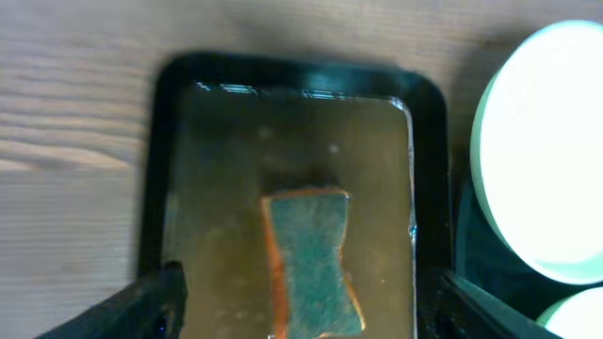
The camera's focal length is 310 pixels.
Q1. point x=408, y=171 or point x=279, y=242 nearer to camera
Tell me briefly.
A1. Looks like point x=279, y=242.

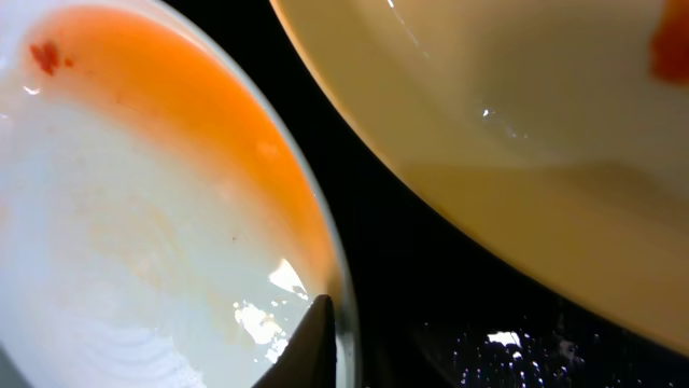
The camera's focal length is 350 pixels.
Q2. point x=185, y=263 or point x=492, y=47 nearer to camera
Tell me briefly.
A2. Looks like point x=492, y=47.

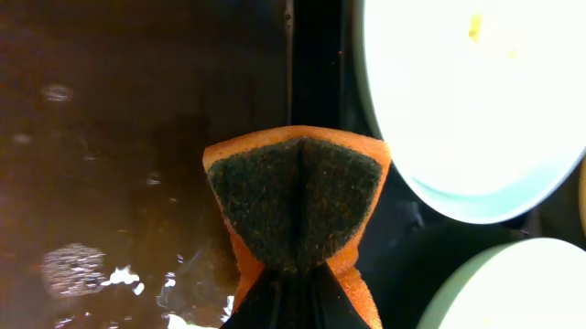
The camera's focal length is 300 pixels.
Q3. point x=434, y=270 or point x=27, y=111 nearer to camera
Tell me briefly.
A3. Looks like point x=27, y=111.

